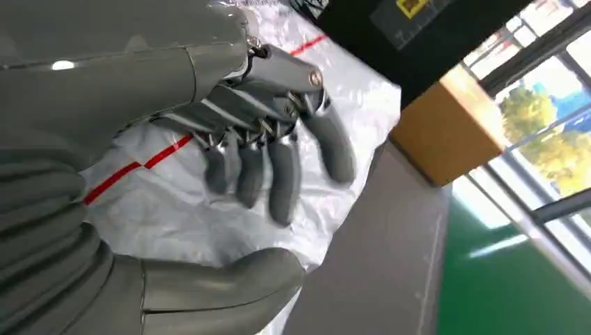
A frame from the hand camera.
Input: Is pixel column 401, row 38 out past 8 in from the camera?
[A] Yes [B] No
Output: A
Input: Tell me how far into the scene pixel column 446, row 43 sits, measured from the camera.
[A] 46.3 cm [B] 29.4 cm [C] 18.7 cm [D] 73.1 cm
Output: B
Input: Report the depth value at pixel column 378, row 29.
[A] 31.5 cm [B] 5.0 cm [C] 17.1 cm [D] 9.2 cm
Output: A
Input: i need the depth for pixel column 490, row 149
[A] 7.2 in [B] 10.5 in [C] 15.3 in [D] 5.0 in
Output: C
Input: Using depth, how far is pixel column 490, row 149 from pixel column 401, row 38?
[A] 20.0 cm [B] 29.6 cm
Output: A
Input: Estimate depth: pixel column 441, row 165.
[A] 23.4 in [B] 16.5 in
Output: B
